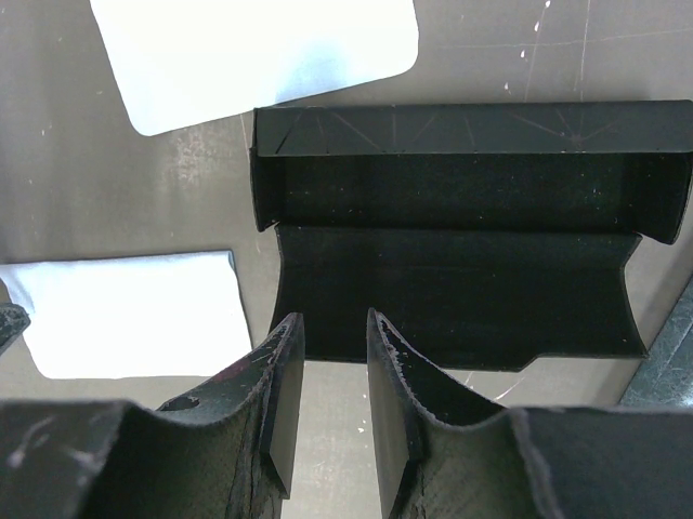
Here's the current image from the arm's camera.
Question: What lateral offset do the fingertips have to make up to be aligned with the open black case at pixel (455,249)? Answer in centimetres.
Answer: To line the gripper up with the open black case at pixel (455,249), it needs to move 5.3 centimetres right.

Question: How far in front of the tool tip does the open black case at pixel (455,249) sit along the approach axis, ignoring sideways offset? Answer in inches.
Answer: Along the tool axis, the open black case at pixel (455,249) sits beyond the tool tip by 1.9 inches.

